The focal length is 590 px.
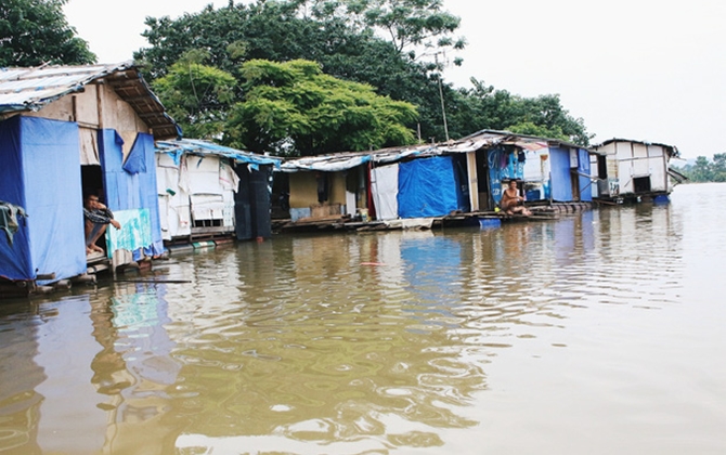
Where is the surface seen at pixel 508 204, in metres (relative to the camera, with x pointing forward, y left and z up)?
(20.59, -5.11, 0.82)

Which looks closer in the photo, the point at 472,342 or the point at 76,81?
the point at 472,342

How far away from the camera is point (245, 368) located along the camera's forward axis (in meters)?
4.47

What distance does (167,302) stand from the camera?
7.63 metres

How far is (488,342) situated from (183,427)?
2.49 m

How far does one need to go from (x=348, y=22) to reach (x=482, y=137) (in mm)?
21139

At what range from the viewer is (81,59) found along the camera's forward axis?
23047 mm

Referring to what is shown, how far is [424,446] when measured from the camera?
3002mm

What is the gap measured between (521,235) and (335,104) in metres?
13.8

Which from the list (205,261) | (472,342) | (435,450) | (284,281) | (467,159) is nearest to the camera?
(435,450)

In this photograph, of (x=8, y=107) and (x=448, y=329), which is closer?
(x=448, y=329)

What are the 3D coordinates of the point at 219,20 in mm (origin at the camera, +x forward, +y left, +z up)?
(31000, 7578, 10953)

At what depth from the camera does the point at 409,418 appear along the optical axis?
11.0ft

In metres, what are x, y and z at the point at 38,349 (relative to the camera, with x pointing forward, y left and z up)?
(5.48, 3.03, -1.14)

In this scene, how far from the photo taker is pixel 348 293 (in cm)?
768

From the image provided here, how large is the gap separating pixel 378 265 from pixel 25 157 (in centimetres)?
577

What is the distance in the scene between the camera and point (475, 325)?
542cm

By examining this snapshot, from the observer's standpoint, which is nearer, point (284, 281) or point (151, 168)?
point (284, 281)

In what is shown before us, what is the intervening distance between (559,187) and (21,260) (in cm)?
2448

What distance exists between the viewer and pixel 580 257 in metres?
9.87

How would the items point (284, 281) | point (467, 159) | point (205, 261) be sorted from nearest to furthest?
point (284, 281) < point (205, 261) < point (467, 159)

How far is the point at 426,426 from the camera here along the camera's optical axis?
3242mm

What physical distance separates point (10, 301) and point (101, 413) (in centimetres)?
572
